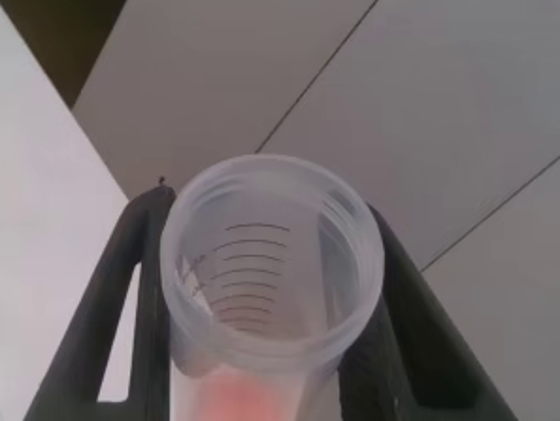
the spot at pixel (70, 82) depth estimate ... 190.5 cm.
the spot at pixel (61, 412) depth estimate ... 7.2 cm.
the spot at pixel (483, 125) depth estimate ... 103.3 cm.
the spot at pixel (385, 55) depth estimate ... 110.9 cm.
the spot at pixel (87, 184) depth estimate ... 45.1 cm.
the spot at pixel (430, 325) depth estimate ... 9.4 cm.
